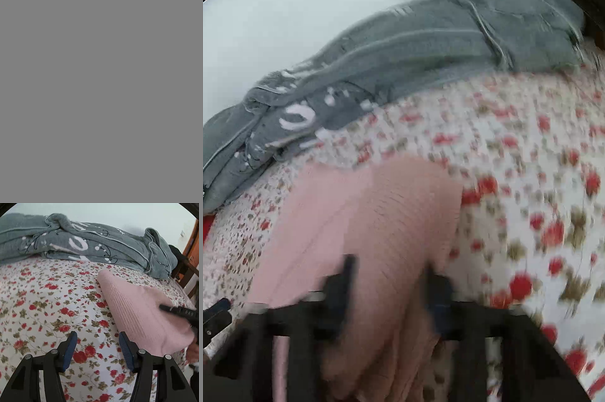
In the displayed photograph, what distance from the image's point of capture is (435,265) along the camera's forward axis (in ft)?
0.356

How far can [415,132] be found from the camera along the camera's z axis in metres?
0.270

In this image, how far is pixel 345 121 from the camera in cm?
38.2

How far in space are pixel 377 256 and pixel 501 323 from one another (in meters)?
0.069

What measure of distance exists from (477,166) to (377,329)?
0.547ft

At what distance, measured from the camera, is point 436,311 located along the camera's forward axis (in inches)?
2.88

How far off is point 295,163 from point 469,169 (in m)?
0.405

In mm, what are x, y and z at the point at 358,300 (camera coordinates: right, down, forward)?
(-21, 48, 82)

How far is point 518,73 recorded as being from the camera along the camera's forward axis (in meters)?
0.274

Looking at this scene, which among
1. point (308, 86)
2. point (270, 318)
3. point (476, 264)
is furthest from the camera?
point (308, 86)

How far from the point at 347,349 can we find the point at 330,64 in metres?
0.463

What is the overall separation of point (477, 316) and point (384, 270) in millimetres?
52

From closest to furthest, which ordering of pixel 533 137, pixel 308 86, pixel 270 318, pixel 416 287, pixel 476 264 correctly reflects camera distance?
pixel 270 318 → pixel 416 287 → pixel 476 264 → pixel 533 137 → pixel 308 86

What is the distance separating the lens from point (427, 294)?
8.5cm

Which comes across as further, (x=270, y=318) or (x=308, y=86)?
(x=308, y=86)

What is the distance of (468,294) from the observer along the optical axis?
114 mm

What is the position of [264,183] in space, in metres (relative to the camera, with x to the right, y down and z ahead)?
(-0.395, -0.056, 0.450)

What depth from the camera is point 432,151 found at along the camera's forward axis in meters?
0.227

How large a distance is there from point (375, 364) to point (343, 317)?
40 mm

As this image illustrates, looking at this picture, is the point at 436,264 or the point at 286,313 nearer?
the point at 286,313

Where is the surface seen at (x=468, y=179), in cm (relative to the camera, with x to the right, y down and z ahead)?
(6.2, -2.1, 17.8)

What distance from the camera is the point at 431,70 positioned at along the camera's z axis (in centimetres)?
32.4
